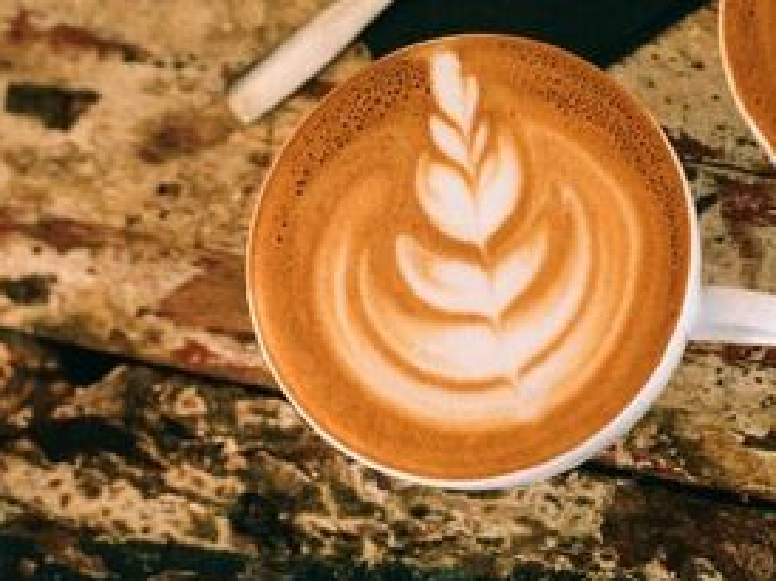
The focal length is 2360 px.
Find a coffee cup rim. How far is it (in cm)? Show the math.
Position in the image: (590, 440)
Edge pixels: (256, 196), (669, 378)
Apparent size = √((669 − 256)² + (378 − 196)²) = 451 px
True size ≈ 9.3 cm
Distance from the camera = focal length × true size / apparent size = 2360 × 9.3 / 451 = 48.7 cm
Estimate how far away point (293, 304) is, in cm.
50.1
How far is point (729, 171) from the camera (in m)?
0.550
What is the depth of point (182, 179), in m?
0.562
